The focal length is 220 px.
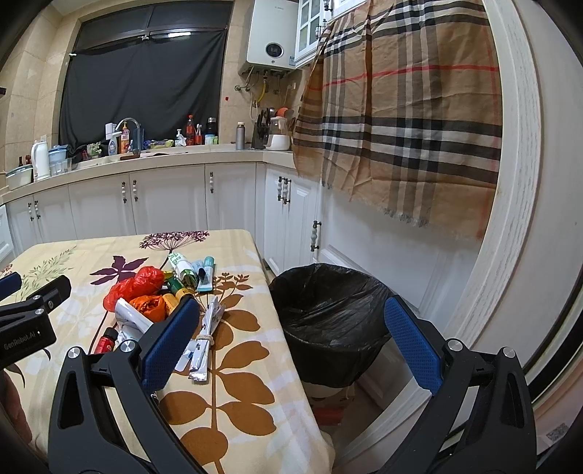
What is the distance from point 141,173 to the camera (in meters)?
0.96

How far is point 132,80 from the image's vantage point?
1.12m

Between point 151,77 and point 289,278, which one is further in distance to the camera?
point 151,77

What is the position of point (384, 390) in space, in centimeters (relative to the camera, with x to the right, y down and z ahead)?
(29.3, 49.8, 54.8)

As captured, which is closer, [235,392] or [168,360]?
[168,360]

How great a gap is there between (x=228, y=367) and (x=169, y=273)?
0.18 metres

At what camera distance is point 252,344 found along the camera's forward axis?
0.23m

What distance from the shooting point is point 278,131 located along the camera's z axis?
1368 millimetres

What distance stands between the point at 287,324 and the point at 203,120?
166.3 cm

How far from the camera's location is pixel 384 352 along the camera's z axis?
551 millimetres

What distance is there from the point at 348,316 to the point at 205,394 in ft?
1.27

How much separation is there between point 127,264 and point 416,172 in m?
0.58

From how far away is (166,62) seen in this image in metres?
1.19

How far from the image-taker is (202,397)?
15.6 cm

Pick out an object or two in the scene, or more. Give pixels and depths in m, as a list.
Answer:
- plaid cloth [400, 109]: 0.357 m
- black-lined trash bin [328, 313]: 0.509 m

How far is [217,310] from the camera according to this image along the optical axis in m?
0.25

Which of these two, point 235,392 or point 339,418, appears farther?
point 339,418

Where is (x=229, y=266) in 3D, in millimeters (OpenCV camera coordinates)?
(-109, 55, 376)
